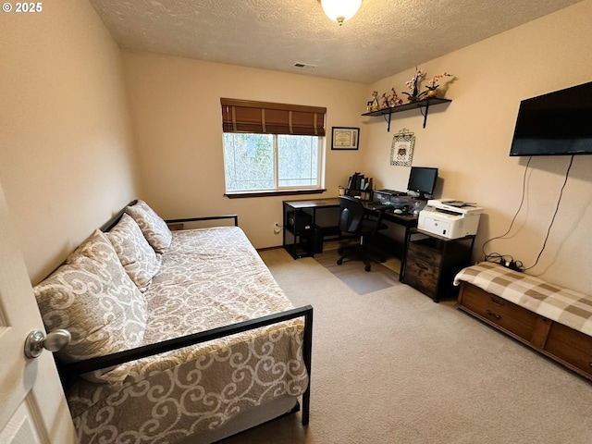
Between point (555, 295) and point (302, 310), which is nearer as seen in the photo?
point (302, 310)

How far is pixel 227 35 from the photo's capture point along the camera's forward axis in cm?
230

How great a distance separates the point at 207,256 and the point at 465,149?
2.85 metres

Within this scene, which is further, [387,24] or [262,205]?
[262,205]

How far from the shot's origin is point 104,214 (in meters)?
1.79

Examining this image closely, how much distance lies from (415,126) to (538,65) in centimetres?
122

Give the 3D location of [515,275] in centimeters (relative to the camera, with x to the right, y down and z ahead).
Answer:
(189, 46, 211)

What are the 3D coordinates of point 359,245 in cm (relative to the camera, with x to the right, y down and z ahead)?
(89, 33, 345)

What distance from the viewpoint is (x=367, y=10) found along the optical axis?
6.17 ft

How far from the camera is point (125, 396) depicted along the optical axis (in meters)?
0.93

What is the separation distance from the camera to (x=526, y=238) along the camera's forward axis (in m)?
2.22

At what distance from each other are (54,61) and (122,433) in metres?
1.76

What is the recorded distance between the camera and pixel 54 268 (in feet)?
3.71

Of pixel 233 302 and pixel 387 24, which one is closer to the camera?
pixel 233 302

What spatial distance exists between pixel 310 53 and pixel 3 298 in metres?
3.04

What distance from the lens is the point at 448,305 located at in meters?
2.40

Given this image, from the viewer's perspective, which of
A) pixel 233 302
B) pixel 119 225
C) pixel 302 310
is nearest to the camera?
pixel 302 310

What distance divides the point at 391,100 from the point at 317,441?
3.62 meters

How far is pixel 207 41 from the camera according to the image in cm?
241

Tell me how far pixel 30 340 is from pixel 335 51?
3107 mm

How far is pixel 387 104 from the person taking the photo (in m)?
3.32

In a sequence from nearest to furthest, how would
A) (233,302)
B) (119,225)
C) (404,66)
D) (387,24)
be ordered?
(233,302), (119,225), (387,24), (404,66)

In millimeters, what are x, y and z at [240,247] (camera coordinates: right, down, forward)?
(-525, 243, 2338)
